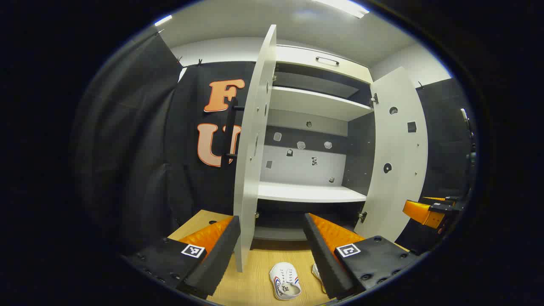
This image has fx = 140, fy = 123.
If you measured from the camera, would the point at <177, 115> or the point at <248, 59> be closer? The point at <177, 115>.
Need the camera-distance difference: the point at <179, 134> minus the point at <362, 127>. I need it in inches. 8.7 inches.
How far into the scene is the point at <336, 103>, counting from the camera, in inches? 20.9 inches.
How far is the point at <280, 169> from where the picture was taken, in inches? 26.2 inches.
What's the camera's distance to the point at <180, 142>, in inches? 30.6 inches.
